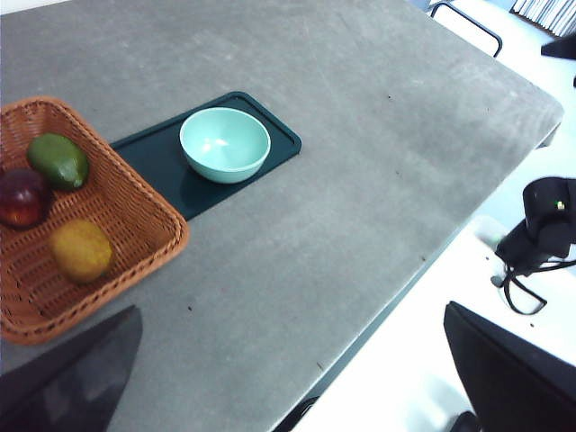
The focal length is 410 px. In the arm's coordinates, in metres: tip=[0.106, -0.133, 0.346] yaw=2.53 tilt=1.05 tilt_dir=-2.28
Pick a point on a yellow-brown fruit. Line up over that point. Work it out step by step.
Yellow-brown fruit: pixel (58, 161)
Where the gripper would land: below the picture
Offset right in the picture ≈ -0.232 m
Offset up in the picture ≈ 0.293 m
Picture right, in the arm's axes = (cos(yaw), sin(yaw)) = (cos(2.53), sin(2.53)) = (-0.819, 0.574)
Picture up, in the arm's axes = (-sin(yaw), cos(yaw)) = (-0.574, -0.819)
Move = offset right · picture right + offset up · picture up = -0.232 · (-0.819, 0.574) + 0.293 · (-0.574, -0.819) = (0.022, -0.373) m
New position = tip + move = (0.106, -0.133) + (0.022, -0.373) = (0.128, -0.506) m
Length of the move = √(0.022² + (-0.373)²) = 0.374 m
Lined up to begin with (within 0.02 m)? 0.374 ≥ 0.02, so no
